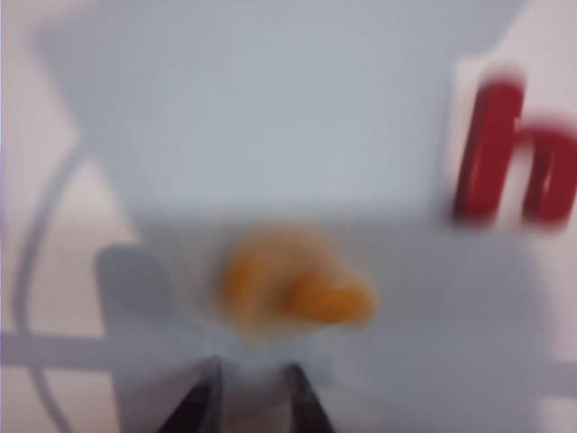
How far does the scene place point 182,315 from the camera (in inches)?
3.76

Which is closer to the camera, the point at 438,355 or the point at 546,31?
the point at 546,31

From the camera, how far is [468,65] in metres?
0.07

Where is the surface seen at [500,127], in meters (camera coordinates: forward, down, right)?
(0.073, -0.015, 0.037)

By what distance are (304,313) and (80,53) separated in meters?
0.07

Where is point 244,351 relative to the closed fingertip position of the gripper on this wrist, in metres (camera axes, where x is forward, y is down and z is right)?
(0.001, -0.005, -0.003)

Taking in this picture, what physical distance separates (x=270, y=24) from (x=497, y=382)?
0.09 meters

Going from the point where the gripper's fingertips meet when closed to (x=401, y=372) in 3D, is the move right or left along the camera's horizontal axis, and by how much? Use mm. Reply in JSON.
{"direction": "right", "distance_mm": 34}

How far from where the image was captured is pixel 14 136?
0.276 feet

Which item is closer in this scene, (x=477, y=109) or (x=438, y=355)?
(x=477, y=109)

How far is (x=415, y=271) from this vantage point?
8.8cm

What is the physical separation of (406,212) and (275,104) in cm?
3.4

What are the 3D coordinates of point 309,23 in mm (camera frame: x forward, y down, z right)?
(74, -34, 3)

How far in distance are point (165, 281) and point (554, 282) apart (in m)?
0.08

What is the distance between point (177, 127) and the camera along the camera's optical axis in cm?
8.1

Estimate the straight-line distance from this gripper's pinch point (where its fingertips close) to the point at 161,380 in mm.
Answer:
25

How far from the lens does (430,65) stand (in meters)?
0.07

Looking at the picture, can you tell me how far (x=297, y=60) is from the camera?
0.08m

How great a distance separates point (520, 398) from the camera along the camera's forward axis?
9.7 centimetres

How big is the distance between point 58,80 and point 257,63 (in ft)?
0.13

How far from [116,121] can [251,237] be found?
36mm

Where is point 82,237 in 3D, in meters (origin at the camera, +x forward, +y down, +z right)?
(0.091, 0.005, -0.046)

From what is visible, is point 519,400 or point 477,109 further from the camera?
point 519,400

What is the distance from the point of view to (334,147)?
8.1 cm
